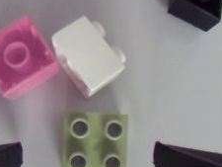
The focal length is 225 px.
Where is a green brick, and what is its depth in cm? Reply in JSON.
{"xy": [94, 143], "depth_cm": 10.3}
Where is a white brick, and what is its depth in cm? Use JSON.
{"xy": [87, 56], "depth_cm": 10.0}
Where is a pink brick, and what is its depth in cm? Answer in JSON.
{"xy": [18, 56], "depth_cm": 11.0}
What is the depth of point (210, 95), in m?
0.13
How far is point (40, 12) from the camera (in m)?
0.13
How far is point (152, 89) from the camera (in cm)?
13.1
